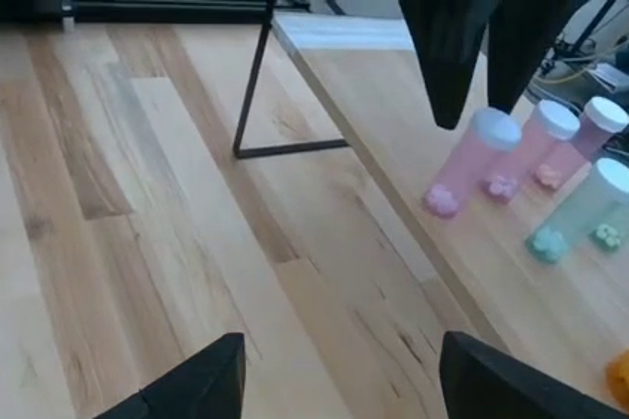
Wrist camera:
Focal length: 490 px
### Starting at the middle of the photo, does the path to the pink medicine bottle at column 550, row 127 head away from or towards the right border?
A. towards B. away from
A

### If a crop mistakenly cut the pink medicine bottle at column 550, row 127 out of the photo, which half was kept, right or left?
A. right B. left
B

